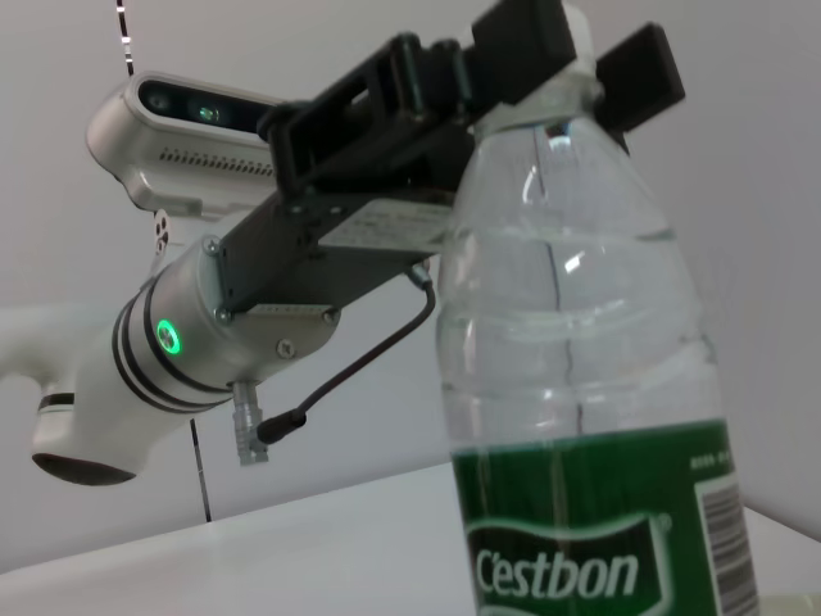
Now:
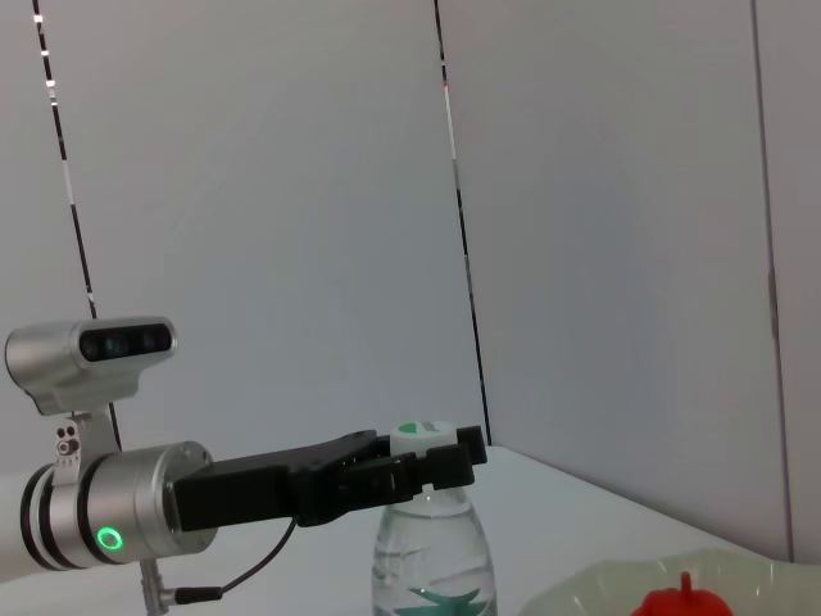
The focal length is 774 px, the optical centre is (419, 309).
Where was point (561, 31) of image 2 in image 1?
out of view
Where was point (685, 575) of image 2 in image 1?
out of view
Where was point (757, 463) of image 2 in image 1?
out of view
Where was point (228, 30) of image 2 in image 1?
out of view
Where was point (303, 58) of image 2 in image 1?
out of view
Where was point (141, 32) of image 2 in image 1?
out of view
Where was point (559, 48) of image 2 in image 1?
out of view
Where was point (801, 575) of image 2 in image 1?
out of view
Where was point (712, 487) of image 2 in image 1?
out of view
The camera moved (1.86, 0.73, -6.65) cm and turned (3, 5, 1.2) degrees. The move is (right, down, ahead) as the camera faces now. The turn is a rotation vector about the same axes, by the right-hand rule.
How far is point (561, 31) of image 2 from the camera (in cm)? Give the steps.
Match in image 1: out of view, so can't triangulate
Estimated depth ≈ 70.6 cm
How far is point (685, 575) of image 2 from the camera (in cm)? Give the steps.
Match in image 1: out of view, so can't triangulate
Estimated depth ≈ 41.8 cm
